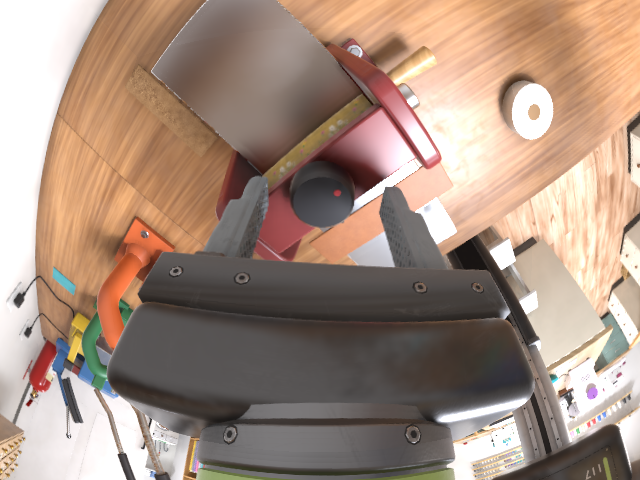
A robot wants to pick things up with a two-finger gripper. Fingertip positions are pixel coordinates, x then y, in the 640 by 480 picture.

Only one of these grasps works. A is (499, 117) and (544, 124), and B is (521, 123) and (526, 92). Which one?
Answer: A

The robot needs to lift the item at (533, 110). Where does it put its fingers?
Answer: [[516, 136], [532, 78]]

